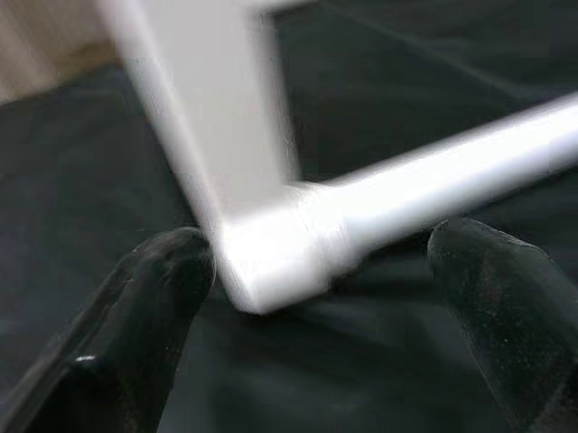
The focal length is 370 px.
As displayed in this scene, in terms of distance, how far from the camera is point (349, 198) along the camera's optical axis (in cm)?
16.9

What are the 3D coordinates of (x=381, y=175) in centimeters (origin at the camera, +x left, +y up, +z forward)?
(-4.4, 2.0, 18.1)

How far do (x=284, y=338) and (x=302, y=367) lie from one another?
1.5 centimetres

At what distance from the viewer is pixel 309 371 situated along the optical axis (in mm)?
149

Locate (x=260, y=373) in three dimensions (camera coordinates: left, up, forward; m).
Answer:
(0.013, -0.066, 0.151)

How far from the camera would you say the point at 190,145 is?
0.397 feet

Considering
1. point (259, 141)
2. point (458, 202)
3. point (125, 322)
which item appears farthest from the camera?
point (458, 202)

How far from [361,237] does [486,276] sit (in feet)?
0.32

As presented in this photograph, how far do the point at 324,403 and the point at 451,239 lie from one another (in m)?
0.09

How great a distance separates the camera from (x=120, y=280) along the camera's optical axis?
6.8cm

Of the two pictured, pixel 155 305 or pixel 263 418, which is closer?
pixel 155 305

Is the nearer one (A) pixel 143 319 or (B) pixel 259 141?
(A) pixel 143 319

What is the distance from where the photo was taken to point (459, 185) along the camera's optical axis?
186 mm

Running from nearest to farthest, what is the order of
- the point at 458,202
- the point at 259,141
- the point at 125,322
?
the point at 125,322, the point at 259,141, the point at 458,202

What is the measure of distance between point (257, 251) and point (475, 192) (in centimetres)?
12.2

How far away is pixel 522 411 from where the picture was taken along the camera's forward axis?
0.217 feet

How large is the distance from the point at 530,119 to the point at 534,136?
1.3 centimetres

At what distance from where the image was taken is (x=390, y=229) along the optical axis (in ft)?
0.57

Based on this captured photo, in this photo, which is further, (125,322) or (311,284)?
(311,284)

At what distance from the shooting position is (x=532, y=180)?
0.20 metres

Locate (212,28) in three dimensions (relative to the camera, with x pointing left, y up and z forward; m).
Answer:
(0.022, 0.053, 0.103)

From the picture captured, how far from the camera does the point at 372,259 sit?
0.608 feet
